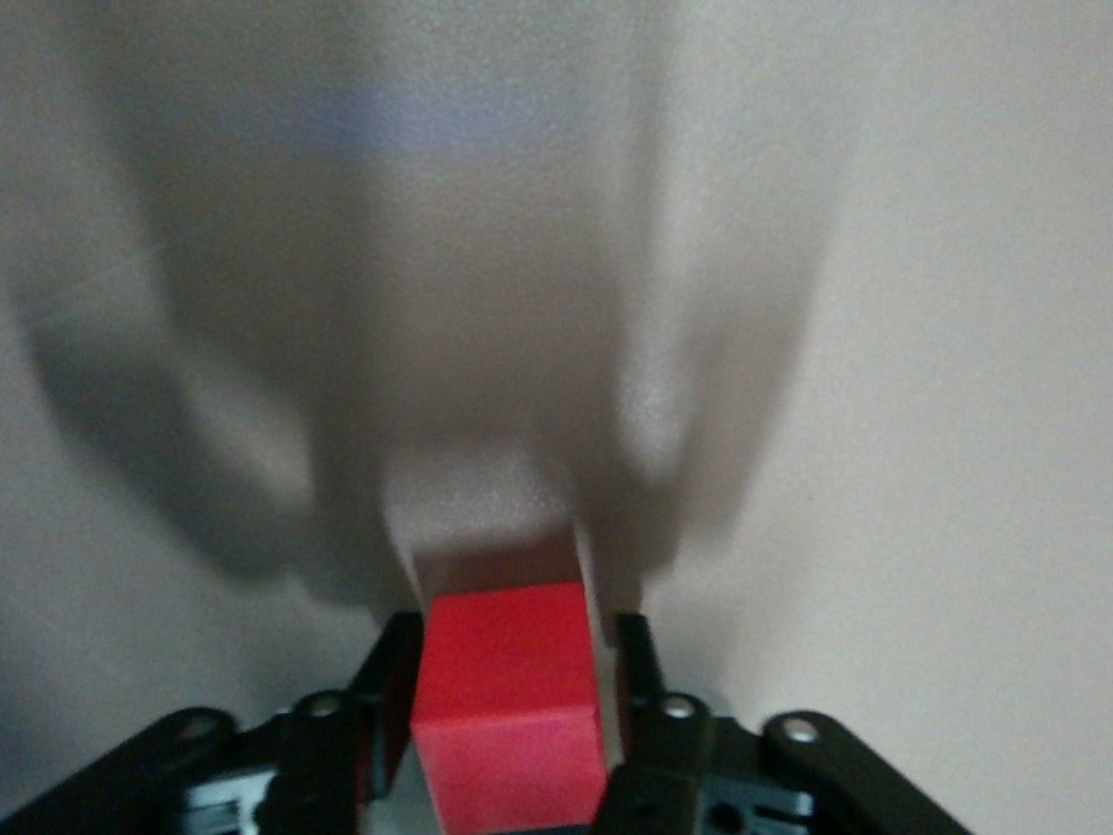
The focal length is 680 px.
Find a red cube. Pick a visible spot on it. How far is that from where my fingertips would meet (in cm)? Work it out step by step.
Where the fingertips would meet: pixel (519, 679), depth ≈ 16.4 cm
Red cube: pixel (508, 734), depth ≈ 12.3 cm
Forward = object depth - fingertip depth = 12.3 - 16.4 = -4.1 cm
Right of the fingertips ≈ 0.1 cm
Down from the fingertips ≈ -0.5 cm
Straight-line distance = √(forward² + right² + down²) = √((-4.1)² + 0.1² + (-0.5)²) = 4.1 cm
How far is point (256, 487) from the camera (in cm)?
13.7
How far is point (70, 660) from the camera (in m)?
0.158
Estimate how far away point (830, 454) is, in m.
0.137
